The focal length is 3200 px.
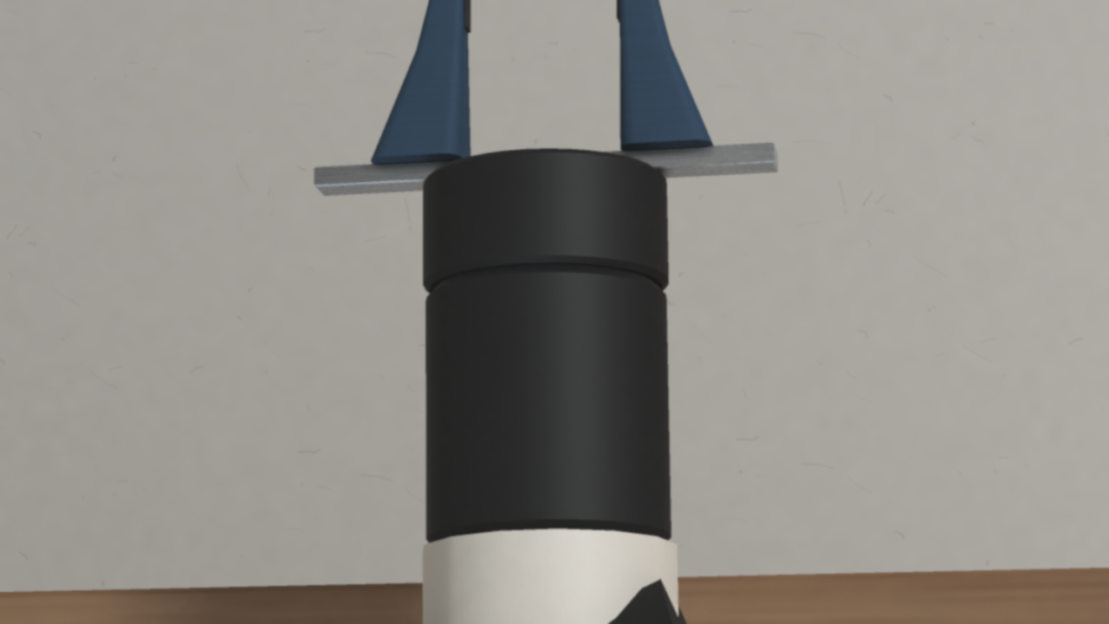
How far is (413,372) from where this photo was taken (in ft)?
5.861

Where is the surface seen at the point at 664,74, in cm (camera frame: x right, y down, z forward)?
(3.2, -6.8, 91.8)

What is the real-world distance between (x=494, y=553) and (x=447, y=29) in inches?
6.39

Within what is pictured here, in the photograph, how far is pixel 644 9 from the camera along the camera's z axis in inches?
36.47

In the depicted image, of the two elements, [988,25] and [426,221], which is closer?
[426,221]

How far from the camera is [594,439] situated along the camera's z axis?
0.877 meters

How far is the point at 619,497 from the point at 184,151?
99.4cm

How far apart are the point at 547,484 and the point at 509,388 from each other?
2.9 cm

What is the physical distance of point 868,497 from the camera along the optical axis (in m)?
1.735

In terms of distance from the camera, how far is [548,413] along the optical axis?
2.875 feet

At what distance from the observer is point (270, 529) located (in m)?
1.779

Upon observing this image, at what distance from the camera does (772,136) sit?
5.858 feet

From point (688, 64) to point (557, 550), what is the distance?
0.960 m

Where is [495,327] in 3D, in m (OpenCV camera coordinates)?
(-0.016, 0.004, 0.885)

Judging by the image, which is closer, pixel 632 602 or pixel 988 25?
pixel 632 602

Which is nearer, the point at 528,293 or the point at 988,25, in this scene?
the point at 528,293

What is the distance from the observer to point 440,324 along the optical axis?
89.9cm

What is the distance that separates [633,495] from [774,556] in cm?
86.4

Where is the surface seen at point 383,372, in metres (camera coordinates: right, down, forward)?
(-0.096, 0.034, 1.789)

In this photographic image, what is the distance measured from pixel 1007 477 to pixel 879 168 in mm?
187

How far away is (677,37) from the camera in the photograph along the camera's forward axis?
1.806 meters
